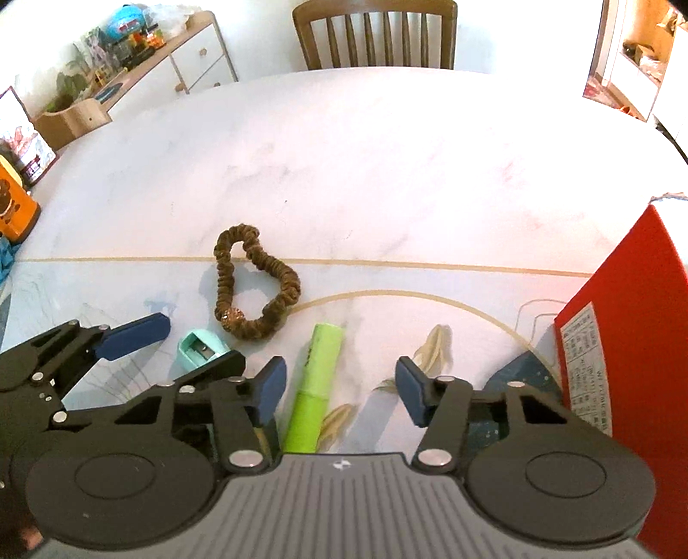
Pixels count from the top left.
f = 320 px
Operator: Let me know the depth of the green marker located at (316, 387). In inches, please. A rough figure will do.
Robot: 6 inches.
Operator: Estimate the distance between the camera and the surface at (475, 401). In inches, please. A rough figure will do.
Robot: 3 inches.
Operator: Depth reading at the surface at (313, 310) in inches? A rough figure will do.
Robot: 8 inches.
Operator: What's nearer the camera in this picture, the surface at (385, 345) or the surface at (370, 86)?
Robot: The surface at (385, 345).
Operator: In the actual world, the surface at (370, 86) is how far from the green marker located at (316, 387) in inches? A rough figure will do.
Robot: 13 inches.
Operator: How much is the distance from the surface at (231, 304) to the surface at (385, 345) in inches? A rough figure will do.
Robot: 4 inches.
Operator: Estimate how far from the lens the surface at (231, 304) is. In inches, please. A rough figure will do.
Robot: 8 inches.
